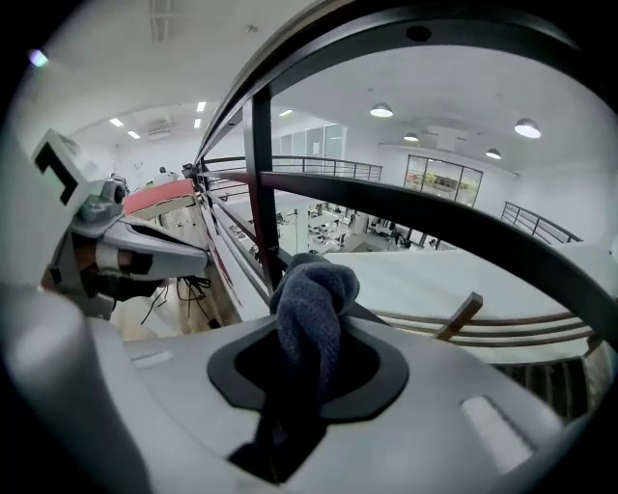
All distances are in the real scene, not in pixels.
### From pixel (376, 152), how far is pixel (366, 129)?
165 cm.

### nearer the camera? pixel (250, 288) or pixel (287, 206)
Pixel (250, 288).

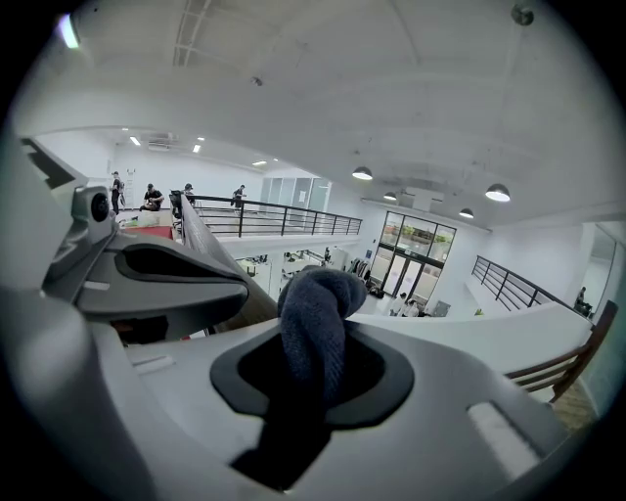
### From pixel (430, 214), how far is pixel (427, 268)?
250 cm.

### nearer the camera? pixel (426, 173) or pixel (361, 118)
Pixel (361, 118).

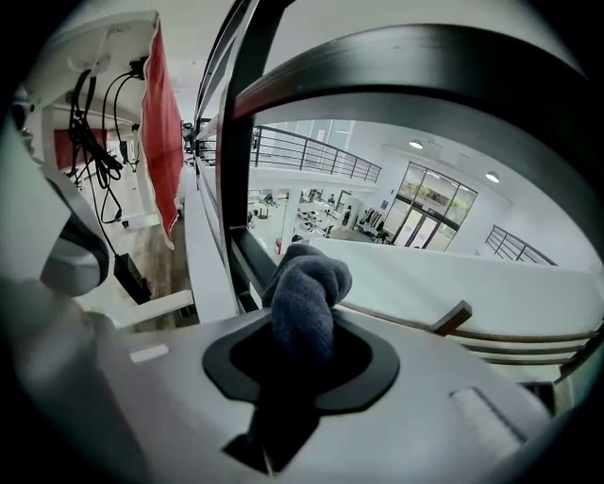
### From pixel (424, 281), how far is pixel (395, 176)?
659 cm.

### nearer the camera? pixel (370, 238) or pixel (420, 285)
Pixel (420, 285).

